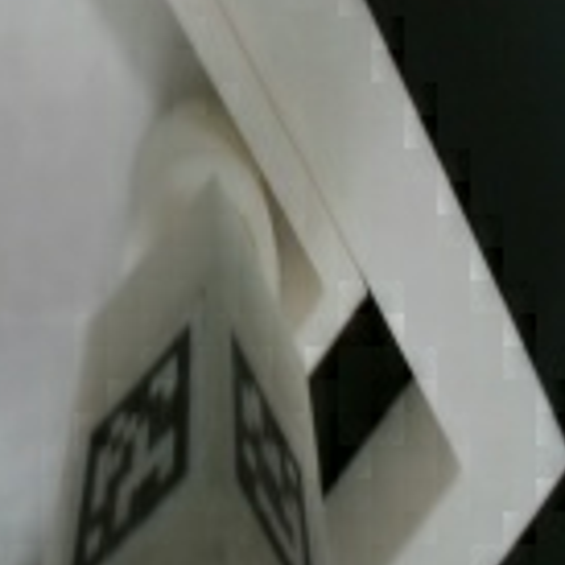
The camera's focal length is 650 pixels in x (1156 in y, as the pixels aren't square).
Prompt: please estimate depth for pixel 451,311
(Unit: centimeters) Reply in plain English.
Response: Relative to the camera, pixel 451,311 sits at a depth of 14.6 cm.

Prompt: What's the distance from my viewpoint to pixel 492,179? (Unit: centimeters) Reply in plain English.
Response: The z-distance from the camera to pixel 492,179 is 16.9 cm.

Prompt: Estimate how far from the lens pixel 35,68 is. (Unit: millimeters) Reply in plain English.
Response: From the lens, pixel 35,68 is about 148 mm away.

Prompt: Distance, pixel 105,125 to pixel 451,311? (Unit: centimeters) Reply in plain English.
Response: The direct distance between pixel 105,125 and pixel 451,311 works out to 8.3 cm.

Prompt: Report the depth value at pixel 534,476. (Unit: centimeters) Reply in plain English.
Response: Along the camera's viewing axis, pixel 534,476 is 15.7 cm out.

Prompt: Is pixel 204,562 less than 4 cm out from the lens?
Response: No

